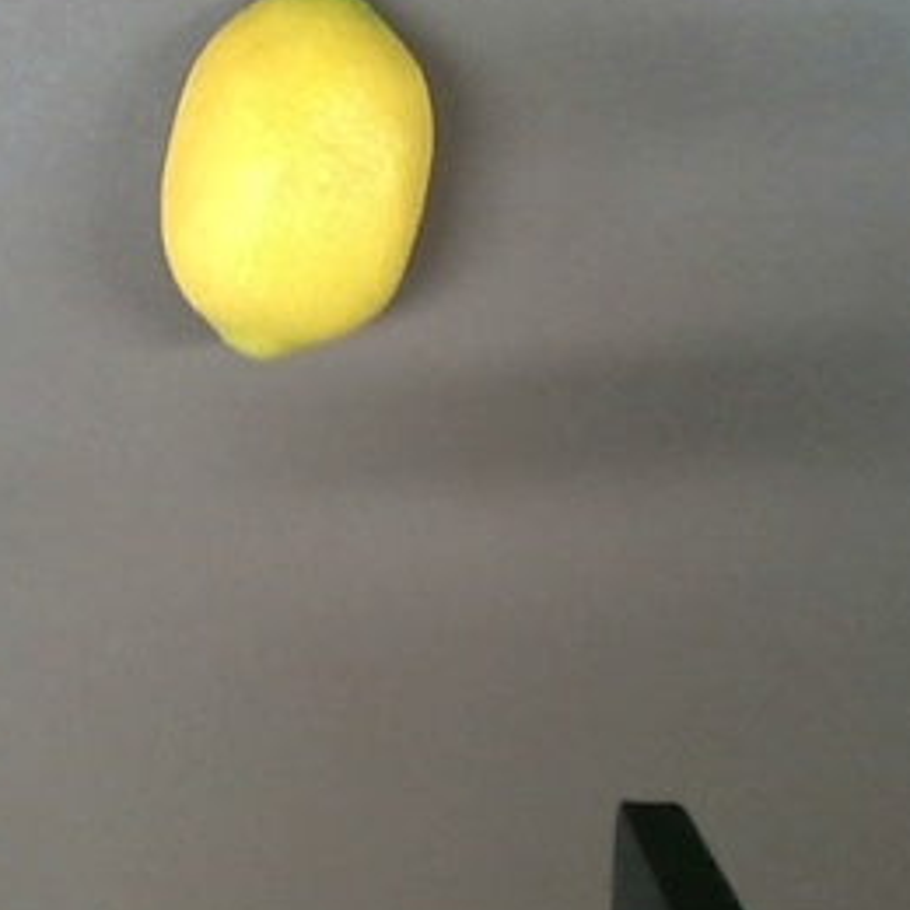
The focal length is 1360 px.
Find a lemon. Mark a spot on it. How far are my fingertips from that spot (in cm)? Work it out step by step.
Where the fingertips would meet: pixel (216, 867), depth ≈ 16.4 cm
Lemon: pixel (295, 183), depth ≈ 30.3 cm
Ahead = object depth - fingertip depth = 30.3 - 16.4 = 13.9 cm
Right of the fingertips ≈ 0.9 cm
Down from the fingertips ≈ -10.0 cm
Total distance = √(ahead² + right² + down²) = √(13.9² + 0.9² + (-10.0)²) = 17.1 cm
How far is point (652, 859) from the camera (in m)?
0.133
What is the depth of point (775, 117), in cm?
35.0
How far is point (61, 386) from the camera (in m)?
0.370
